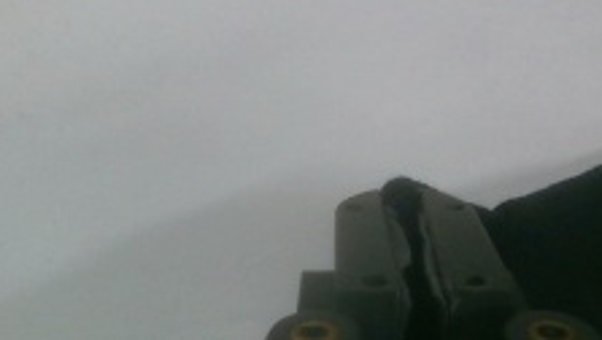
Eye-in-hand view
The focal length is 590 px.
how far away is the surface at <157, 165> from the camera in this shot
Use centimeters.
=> Roughly 15.7 cm from the viewpoint.
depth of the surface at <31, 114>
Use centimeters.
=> The camera is 16.0 cm from the surface at <31, 114>.
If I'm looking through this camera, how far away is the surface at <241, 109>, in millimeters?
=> It's about 174 mm away.
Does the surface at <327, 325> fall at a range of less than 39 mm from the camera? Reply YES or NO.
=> NO
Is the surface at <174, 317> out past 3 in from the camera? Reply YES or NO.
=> YES
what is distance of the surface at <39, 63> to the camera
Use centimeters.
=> Close to 17.1 cm.
